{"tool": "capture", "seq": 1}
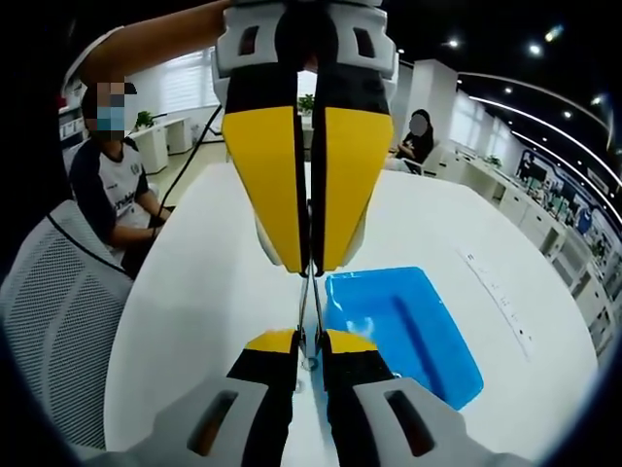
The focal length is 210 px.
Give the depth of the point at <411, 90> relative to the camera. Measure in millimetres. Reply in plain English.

2974 mm or so.

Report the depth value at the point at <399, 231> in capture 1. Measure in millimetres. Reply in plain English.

The camera is 378 mm from the point at <399, 231> in capture 1.

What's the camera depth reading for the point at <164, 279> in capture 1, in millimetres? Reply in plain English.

Around 220 mm.

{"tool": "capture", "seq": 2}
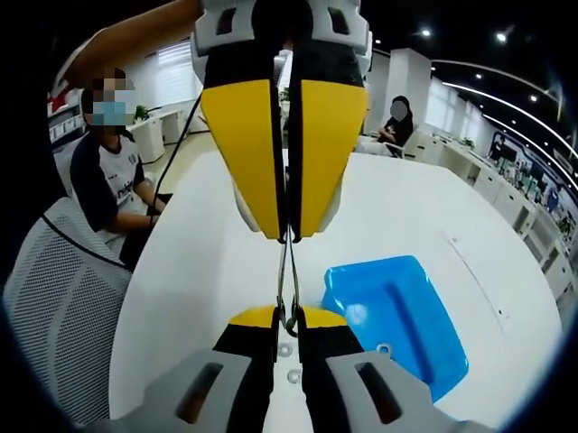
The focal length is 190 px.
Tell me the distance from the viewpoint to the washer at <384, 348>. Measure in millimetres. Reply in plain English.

Depth: 152 mm.

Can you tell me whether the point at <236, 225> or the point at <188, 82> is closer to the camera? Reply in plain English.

It's the point at <236, 225>.

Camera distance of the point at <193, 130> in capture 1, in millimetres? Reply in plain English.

Around 3319 mm.

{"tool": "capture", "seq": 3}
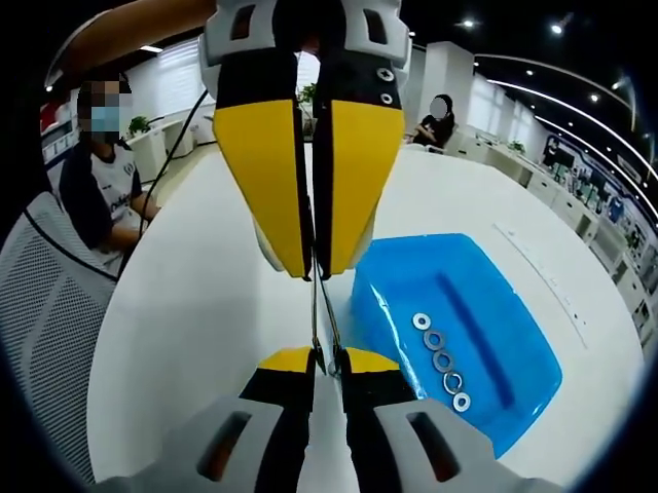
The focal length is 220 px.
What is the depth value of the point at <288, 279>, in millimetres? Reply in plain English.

About 193 mm.

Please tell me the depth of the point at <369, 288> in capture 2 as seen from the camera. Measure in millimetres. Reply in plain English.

Its depth is about 211 mm.

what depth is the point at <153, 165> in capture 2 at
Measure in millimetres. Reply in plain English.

Around 2392 mm.

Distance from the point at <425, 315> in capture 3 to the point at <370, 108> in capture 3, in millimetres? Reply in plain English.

Estimated: 165 mm.

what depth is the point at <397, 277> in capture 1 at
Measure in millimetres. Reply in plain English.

221 mm from the camera.

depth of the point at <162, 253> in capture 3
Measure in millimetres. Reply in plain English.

Close to 202 mm.

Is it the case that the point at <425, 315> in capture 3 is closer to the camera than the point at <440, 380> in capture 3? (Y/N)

N

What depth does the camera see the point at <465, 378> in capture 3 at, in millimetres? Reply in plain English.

Roughly 122 mm from the viewpoint.

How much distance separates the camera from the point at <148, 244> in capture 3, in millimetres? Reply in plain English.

210 mm or so.

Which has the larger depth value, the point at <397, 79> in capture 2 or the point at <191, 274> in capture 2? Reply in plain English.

The point at <397, 79> in capture 2, by depth.

